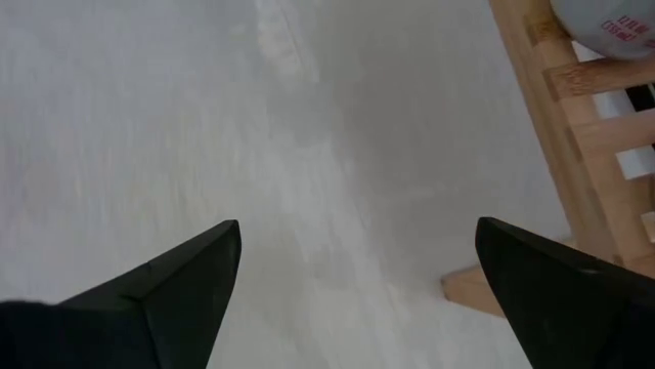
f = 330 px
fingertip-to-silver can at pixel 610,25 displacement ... right 10.1 centimeters, then up 6.9 centimeters, then forward 4.9 centimeters
